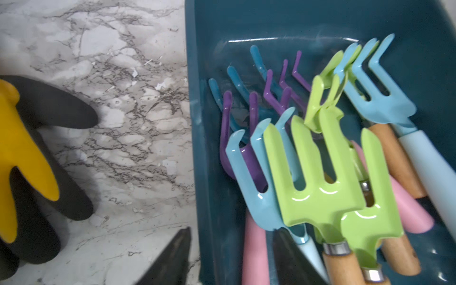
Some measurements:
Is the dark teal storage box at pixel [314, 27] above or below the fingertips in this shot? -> Above
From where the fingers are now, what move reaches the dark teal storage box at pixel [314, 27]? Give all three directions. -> 0.105 m to the right; 0.122 m up; 0.179 m forward
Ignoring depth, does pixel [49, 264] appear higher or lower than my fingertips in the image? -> Lower
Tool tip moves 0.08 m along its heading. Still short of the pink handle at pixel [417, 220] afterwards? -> No
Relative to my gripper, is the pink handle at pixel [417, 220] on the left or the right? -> Right
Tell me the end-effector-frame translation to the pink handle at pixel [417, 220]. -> 0.180 m to the right; 0.041 m down; 0.044 m forward
